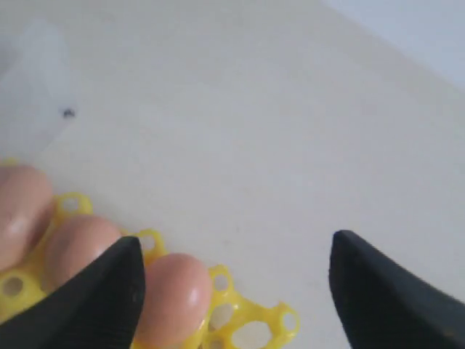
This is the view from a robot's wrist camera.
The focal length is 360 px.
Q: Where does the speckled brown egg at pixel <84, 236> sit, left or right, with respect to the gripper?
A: left
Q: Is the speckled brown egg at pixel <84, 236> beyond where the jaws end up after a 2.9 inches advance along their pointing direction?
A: no
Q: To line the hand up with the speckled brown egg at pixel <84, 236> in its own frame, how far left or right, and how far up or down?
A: left 2.8 inches and down 0.9 inches
